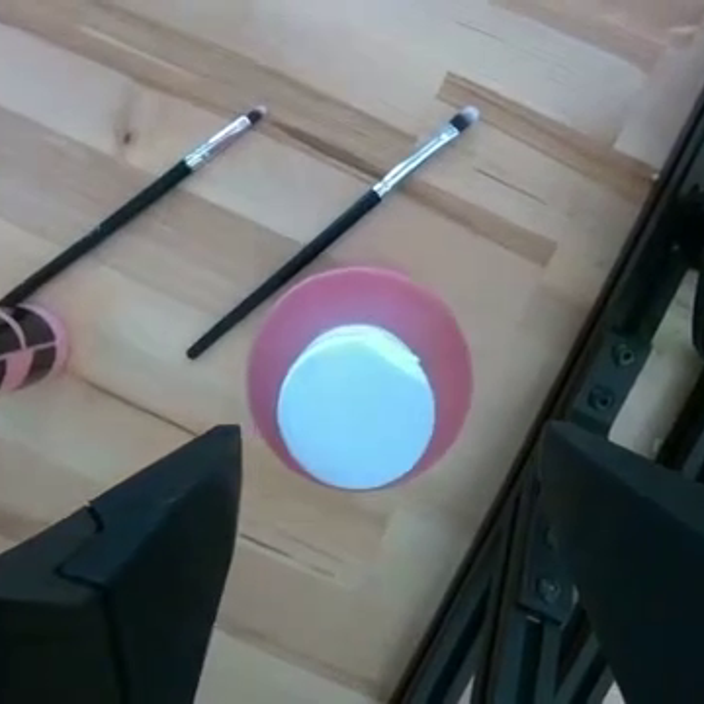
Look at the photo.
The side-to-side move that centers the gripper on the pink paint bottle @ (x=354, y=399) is 1 centimeter to the left.
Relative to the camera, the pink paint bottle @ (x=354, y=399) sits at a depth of 11 centimeters.
